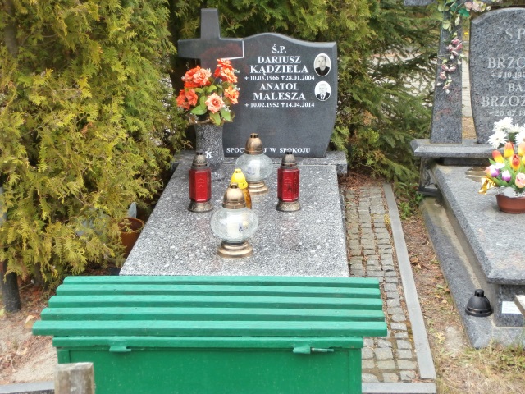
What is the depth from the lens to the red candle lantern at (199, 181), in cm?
394.4
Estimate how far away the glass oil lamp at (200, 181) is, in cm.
394.4
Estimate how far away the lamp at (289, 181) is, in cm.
394.4
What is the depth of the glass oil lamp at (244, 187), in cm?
386.6
